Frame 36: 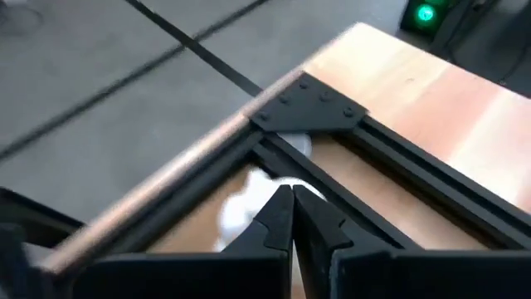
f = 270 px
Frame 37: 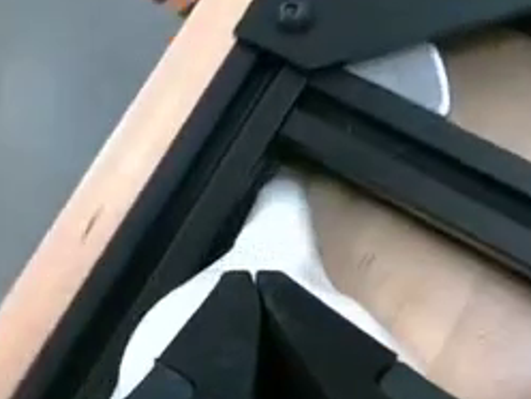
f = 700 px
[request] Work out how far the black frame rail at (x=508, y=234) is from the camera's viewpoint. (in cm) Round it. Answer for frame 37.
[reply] 15 cm.
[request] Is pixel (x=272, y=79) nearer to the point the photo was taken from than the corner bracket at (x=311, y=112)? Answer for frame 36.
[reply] No.
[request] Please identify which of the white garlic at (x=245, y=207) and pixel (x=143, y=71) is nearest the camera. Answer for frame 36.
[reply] The white garlic at (x=245, y=207).
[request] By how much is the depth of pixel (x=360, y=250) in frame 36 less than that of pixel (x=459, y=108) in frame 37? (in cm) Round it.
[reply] 11 cm.
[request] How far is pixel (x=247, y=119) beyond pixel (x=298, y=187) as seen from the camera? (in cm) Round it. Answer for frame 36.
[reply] 9 cm.
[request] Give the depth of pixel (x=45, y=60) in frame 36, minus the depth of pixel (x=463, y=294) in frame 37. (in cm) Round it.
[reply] 151 cm.
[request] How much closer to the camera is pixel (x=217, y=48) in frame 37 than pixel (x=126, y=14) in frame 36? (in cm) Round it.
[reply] 172 cm.
